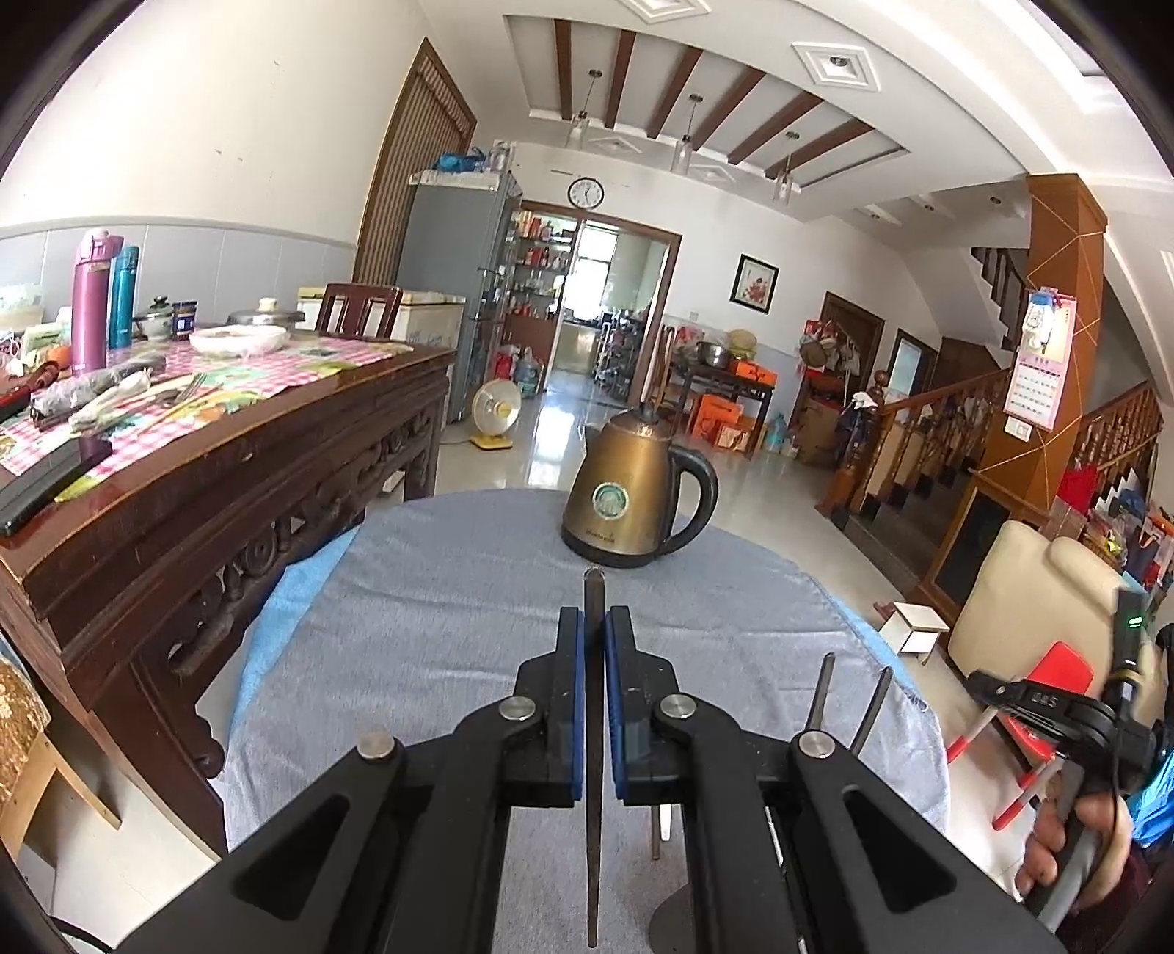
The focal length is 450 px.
If the carved dark wooden sideboard at pixel <221, 470> were picked up and set down at the bronze electric kettle at pixel <632, 500>, which way would it have moved across the image: left or right?
A. left
B. right
-> B
Which direction in the image, down or up, should the carved dark wooden sideboard at pixel <221, 470> be moved toward the thin dark metal utensil at pixel <593, 808>?
A. down
B. up
-> A
Check this for me: is the bronze electric kettle at pixel <632, 500> wider than 90 mm?
A. Yes
B. No
-> A
The carved dark wooden sideboard at pixel <221, 470> is fixed in place; which horizontal direction should the thin dark metal utensil at pixel <593, 808> be shifted to reach it?
A. left
B. right
-> A
Compared to the thin dark metal utensil at pixel <593, 808>, is the bronze electric kettle at pixel <632, 500> down or up on screen?
A. down
B. up
-> B
If the thin dark metal utensil at pixel <593, 808> stays put, does the bronze electric kettle at pixel <632, 500> need a nudge closer to the camera or farther from the camera to meet it?
A. closer
B. farther
-> A
